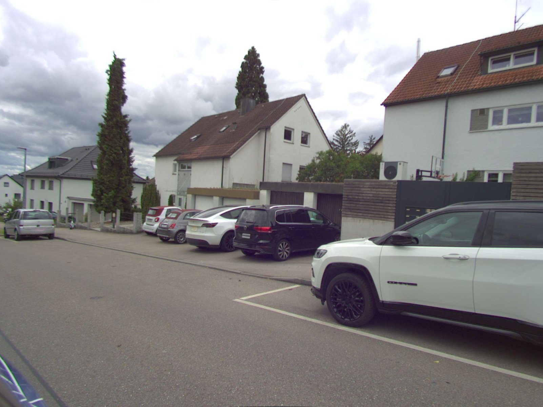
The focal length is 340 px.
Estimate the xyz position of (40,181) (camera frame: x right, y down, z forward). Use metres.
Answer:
(-31.70, -2.98, 47.07)

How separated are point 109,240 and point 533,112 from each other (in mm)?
21881

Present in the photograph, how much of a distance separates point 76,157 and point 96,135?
81.9ft

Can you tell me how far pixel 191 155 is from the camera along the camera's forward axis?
89.0 ft

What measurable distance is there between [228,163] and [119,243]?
966 cm

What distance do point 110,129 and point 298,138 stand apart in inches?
566

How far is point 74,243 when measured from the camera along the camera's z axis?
1670 centimetres

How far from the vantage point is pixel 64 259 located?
35.0 feet

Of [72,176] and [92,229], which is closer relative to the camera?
[92,229]

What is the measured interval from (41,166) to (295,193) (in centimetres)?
5082

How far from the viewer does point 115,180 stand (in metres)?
25.9

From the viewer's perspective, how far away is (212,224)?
11.8 meters

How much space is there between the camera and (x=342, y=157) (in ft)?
67.6

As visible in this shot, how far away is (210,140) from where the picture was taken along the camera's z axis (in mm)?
28085

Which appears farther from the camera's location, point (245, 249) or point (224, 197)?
point (224, 197)

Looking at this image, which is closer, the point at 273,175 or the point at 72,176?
the point at 273,175

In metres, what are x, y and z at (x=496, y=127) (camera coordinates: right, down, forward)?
(9.94, -3.27, 14.78)

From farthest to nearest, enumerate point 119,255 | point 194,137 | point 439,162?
point 194,137, point 439,162, point 119,255

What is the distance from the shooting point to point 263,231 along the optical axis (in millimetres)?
9735

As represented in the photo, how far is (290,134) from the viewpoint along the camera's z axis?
2968 centimetres

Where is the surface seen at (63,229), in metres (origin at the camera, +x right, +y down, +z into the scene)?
(-15.61, 1.87, 25.72)

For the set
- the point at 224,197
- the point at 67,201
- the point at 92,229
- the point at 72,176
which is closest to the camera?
the point at 224,197

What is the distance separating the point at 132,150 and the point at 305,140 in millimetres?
14291
